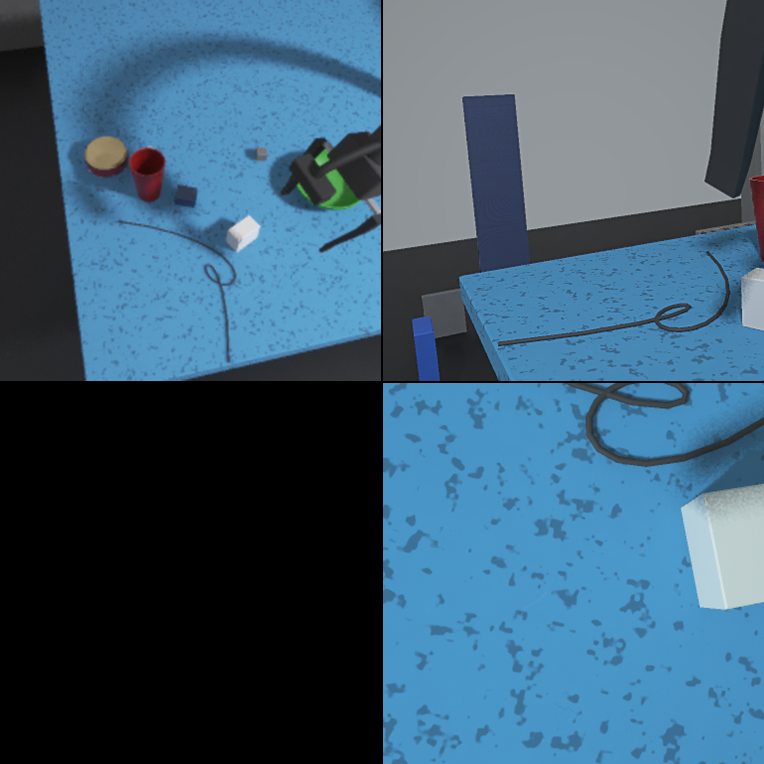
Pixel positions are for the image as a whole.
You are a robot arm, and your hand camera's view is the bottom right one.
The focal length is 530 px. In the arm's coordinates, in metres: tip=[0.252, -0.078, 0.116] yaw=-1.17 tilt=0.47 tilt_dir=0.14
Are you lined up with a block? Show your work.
Block: at (734, 548)
Where the gripper would land: (563, 651)
Error right in the image: about 0.073 m
Error up in the image: about 0.048 m
Image right, in the arm's axes = (cos(yaw), sin(yaw)) = (cos(-1.17), sin(-1.17)) = (0.390, -0.921)
Image up, in the arm's axes = (-sin(yaw), cos(yaw)) = (0.921, 0.390)
Move = error right * image right + error up * image up = 0.073 * (0.390, -0.921) + 0.048 * (0.921, 0.390) = (0.073, -0.049) m
Goal = tip + move = (0.252, -0.078) + (0.073, -0.049) = (0.325, -0.127) m
Distance to move = sqrt(0.073^2 + (-0.049)^2) = 0.088 m
Lined up (within 0.02 m)? 0.088 >= 0.02, so no
